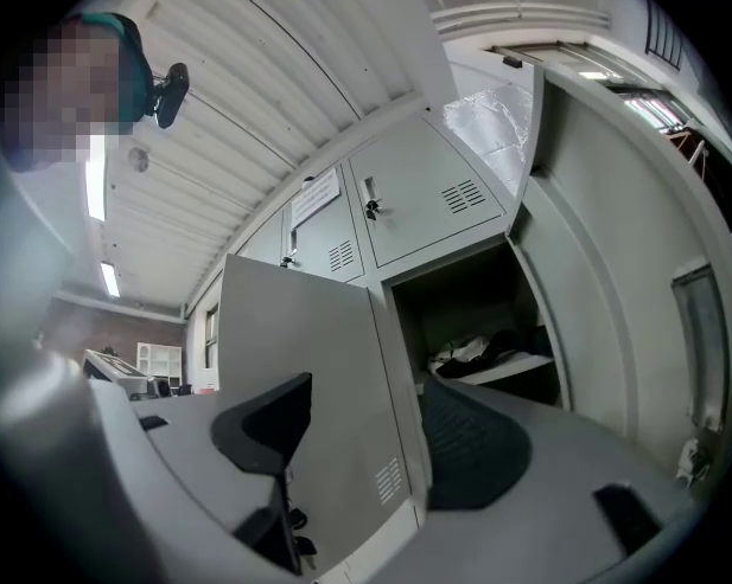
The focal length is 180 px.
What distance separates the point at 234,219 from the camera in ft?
5.727

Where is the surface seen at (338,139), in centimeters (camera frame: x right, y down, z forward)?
(-22.7, -125.6, 118.8)

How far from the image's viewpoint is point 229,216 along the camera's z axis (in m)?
1.674

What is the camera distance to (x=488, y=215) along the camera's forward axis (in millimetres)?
266

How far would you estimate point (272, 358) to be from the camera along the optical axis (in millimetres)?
156

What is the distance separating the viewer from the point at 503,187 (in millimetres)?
255

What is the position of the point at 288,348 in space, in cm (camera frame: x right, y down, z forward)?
(-8.1, 6.0, 17.5)

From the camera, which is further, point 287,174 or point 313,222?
point 287,174

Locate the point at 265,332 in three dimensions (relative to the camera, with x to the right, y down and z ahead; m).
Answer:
(-0.098, 0.040, 0.159)

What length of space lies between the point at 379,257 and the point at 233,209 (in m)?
2.131

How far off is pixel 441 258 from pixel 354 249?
19.6cm

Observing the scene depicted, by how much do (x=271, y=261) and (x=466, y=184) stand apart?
631 mm

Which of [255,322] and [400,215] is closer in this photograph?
[255,322]

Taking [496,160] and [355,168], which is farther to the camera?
[355,168]

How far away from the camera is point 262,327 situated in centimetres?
15.9

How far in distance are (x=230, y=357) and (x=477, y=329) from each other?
685 mm

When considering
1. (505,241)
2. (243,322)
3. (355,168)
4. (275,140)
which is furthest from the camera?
(275,140)

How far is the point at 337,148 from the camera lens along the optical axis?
3.848ft

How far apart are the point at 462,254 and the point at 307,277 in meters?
0.261

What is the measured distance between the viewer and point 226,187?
53.26 inches

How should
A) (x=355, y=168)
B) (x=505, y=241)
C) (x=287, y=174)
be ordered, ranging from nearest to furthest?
(x=505, y=241) → (x=355, y=168) → (x=287, y=174)

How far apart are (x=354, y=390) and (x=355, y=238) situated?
1.042 ft

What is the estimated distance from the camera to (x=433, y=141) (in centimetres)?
34.9
